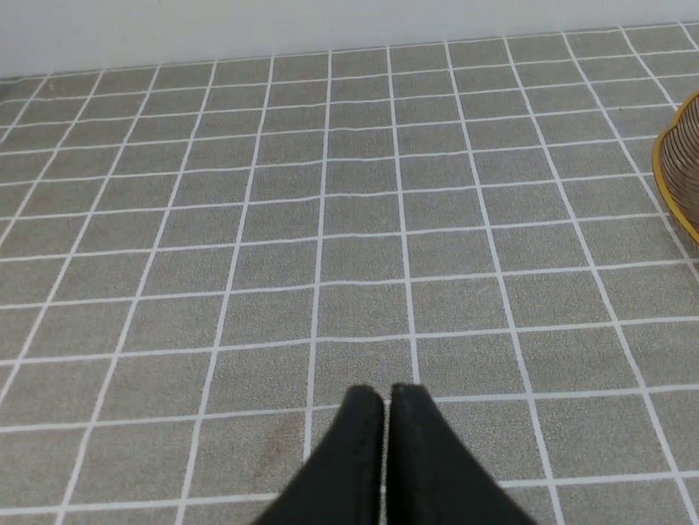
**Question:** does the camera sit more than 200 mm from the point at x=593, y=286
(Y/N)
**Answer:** Y

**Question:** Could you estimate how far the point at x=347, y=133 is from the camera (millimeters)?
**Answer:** 481

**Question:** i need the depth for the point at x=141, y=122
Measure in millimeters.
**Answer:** 517

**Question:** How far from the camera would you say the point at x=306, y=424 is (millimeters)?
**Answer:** 293

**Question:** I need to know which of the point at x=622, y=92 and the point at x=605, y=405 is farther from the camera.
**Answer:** point at x=622, y=92

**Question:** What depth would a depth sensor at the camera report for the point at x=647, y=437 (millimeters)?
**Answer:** 273

